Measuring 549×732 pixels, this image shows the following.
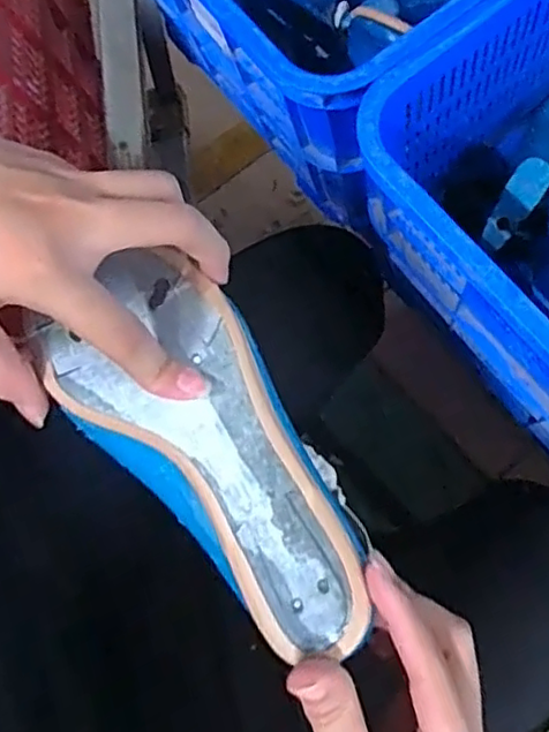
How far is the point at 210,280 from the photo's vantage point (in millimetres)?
357

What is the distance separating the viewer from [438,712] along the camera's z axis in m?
0.341

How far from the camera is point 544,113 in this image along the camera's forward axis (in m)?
0.713

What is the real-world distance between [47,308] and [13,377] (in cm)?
6.2

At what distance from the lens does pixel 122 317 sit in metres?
0.311

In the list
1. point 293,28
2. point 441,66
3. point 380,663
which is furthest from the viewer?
point 293,28

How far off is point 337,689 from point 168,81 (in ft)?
3.991

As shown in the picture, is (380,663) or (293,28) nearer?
(380,663)

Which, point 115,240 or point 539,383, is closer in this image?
point 115,240

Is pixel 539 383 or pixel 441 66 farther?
pixel 539 383

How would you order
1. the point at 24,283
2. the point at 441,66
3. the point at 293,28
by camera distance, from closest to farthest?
the point at 24,283, the point at 441,66, the point at 293,28

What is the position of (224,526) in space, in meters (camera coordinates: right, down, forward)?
(-0.020, 0.069, 0.359)

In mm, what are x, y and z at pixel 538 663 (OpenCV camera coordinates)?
(201, 213, 553)

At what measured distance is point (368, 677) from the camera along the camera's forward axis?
41.8 centimetres

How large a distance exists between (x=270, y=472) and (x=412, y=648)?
0.334ft

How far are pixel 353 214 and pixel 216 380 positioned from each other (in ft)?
1.547

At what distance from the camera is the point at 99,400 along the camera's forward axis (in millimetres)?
347

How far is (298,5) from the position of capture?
657 millimetres

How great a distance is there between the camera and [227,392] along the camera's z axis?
1.138ft

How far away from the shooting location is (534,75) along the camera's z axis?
634 mm

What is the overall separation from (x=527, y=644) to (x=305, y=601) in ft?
0.965

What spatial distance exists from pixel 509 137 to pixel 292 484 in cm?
56.4

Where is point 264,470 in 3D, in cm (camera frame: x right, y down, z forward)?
(-0.2, 4.5, 35.5)
